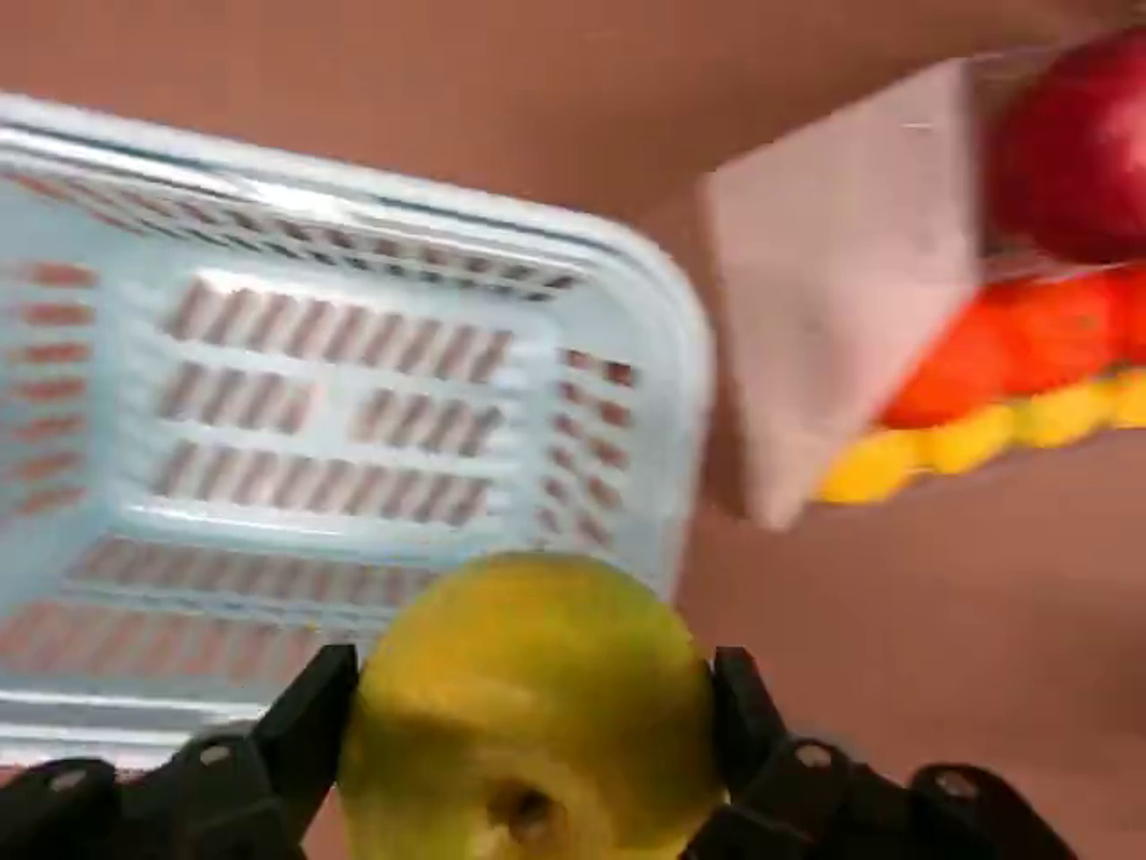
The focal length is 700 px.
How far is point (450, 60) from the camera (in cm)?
39.9
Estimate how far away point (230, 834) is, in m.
0.08
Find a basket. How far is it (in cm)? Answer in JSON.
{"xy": [305, 384], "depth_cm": 41.6}
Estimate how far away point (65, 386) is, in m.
0.38
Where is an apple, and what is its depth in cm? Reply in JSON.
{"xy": [530, 715], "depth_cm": 11.6}
